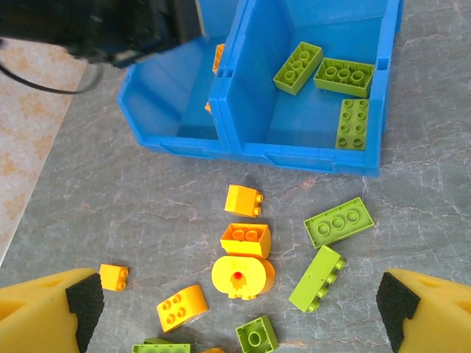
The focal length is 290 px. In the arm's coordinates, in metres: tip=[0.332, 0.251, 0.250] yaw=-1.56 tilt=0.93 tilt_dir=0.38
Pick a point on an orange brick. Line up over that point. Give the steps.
Orange brick: pixel (246, 239)
Spot straight below the gripper: (340, 288)
Error right in the image ≈ -0.090 m
Error up in the image ≈ 0.053 m
Image right, in the arm's axes = (cos(yaw), sin(yaw)) = (cos(-1.56), sin(-1.56)) = (0.011, -1.000)
Image up, in the arm's axes = (-sin(yaw), cos(yaw)) = (1.000, 0.011)
Move = error right · image right + error up · image up = -0.090 · (0.011, -1.000) + 0.053 · (1.000, 0.011) = (0.052, 0.091) m
New position = tip + move = (0.332, 0.251) + (0.052, 0.091) = (0.384, 0.342) m
Length of the move = √(0.052² + 0.091²) = 0.105 m
Lined up before moving (within 0.02 m)? 0.105 ≥ 0.02, so no
